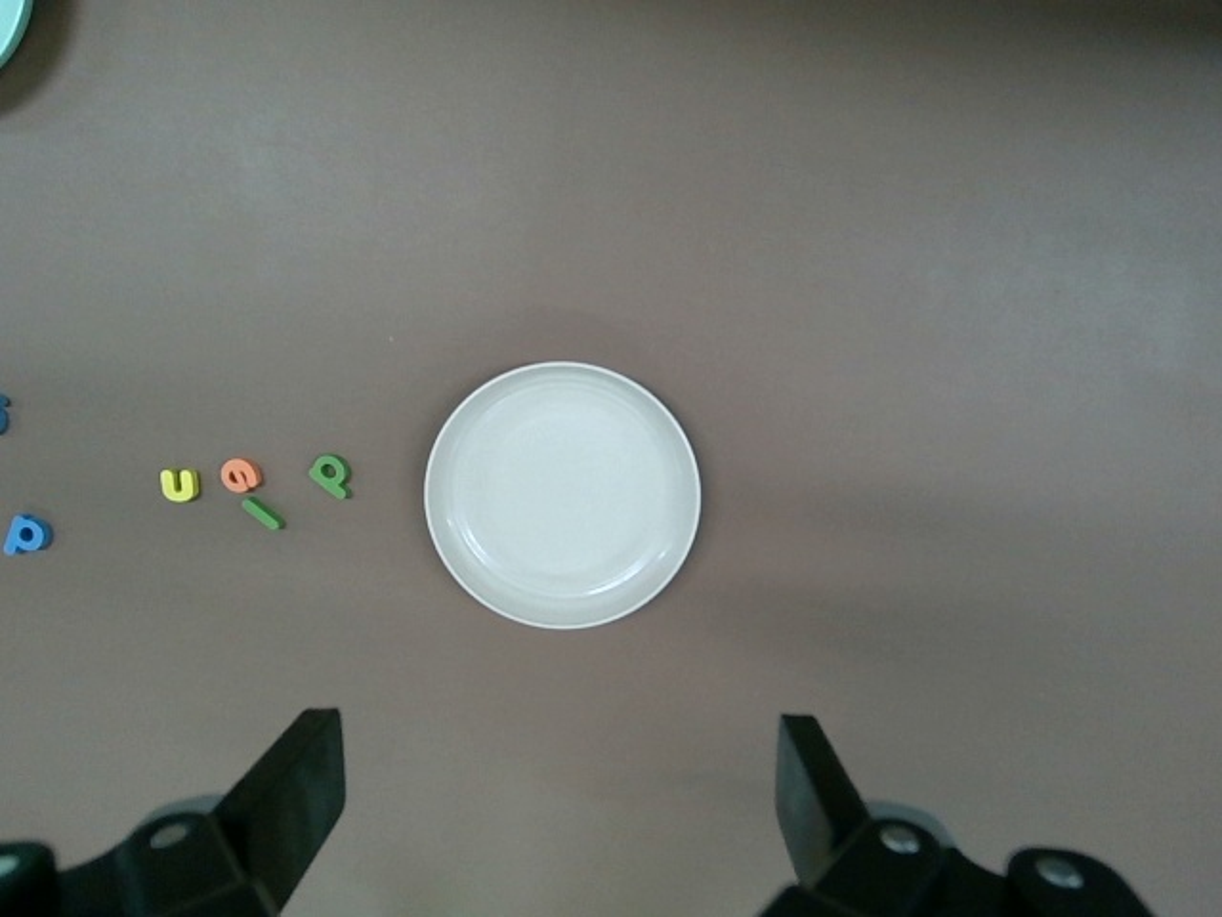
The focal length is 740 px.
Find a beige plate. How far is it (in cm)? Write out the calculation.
Pixel: (562, 495)
Edge pixels: (424, 495), (701, 495)
Span in the image = 701 - 424 = 277 px
Physical span ≈ 19.9 cm
Distance = focal length · physical span / span in the image = 740 · 19.9 / 277 = 53.2 cm
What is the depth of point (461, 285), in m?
0.525
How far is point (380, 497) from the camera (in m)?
0.557
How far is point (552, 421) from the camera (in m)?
0.539
